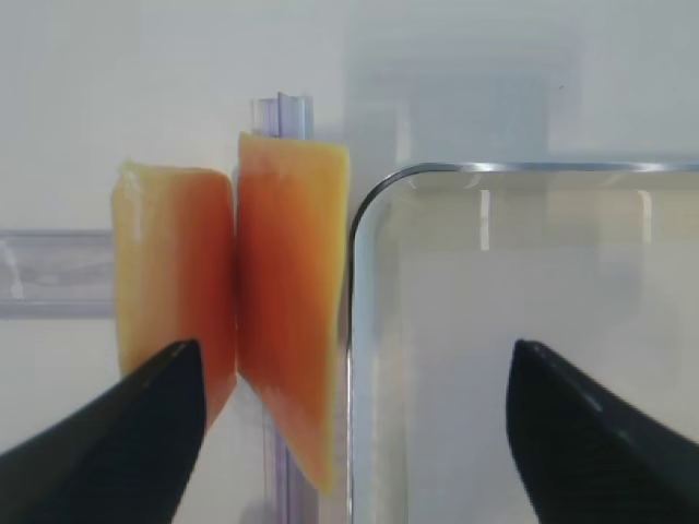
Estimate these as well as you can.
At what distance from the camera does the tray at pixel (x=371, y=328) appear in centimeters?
21.6 centimetres
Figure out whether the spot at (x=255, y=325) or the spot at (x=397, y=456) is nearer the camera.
The spot at (x=255, y=325)
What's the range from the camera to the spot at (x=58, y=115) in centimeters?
20.2 centimetres
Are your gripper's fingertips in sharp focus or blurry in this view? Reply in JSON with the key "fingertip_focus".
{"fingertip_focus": "blurry"}
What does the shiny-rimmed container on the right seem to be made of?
Metal
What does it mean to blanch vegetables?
Boil them briefly, then cool them quickly
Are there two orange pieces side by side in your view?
Yes, there are two.
